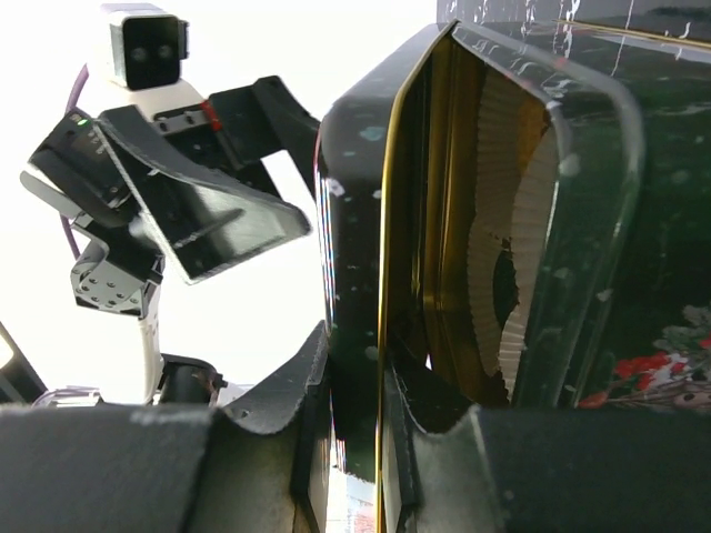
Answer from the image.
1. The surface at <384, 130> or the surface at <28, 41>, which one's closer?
surface at <384, 130>
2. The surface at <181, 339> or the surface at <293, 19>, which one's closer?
surface at <293, 19>
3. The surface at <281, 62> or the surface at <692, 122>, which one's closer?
surface at <692, 122>
